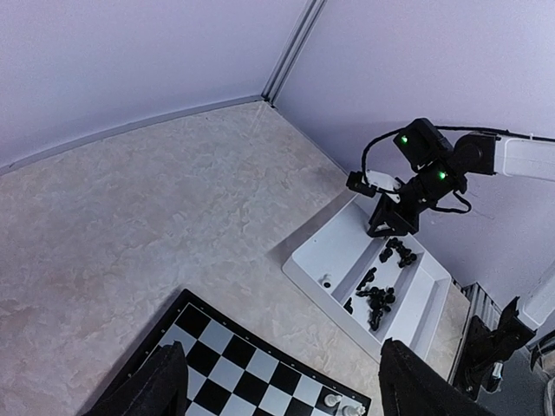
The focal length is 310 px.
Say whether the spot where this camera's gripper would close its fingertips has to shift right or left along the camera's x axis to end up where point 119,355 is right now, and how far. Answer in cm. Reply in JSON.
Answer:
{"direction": "left", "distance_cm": 17.4}

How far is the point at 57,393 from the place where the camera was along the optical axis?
0.706 feet

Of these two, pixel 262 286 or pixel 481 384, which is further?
pixel 481 384

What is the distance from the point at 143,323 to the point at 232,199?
0.801 ft

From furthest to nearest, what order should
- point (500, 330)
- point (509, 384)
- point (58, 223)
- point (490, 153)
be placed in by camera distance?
point (509, 384), point (500, 330), point (490, 153), point (58, 223)

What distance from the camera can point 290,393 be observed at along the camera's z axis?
1.017 feet

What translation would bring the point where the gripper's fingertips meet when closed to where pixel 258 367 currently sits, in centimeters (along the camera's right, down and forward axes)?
(-2.4, 13.1, 22.4)

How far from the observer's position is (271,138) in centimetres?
64.8

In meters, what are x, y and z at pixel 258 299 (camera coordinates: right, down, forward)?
(-0.026, 0.121, 0.395)

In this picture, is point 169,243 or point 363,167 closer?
point 169,243

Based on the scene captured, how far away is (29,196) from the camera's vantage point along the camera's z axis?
1.086 feet

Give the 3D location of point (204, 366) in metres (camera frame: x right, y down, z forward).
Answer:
(-0.080, 0.170, 0.294)

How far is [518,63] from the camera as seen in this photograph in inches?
16.52

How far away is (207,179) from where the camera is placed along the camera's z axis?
49.4cm

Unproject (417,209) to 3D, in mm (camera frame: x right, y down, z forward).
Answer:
(234, 1, 481)

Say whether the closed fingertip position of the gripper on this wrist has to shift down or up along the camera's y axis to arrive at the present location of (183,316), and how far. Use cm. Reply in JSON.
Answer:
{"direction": "down", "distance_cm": 7.2}

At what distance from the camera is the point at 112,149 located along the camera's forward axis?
1.462 ft

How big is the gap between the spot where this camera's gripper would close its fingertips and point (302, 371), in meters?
0.28

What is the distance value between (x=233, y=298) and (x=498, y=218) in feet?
1.92

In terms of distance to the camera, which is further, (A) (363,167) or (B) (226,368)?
(A) (363,167)

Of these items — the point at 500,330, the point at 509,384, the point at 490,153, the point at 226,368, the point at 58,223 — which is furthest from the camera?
the point at 509,384

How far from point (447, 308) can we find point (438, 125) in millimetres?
383

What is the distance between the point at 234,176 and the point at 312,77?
37.0 cm

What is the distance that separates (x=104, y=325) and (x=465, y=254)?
0.74 m

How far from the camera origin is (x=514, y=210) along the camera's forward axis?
0.53 m

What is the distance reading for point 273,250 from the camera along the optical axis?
18.05 inches

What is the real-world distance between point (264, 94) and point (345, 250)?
0.50 meters
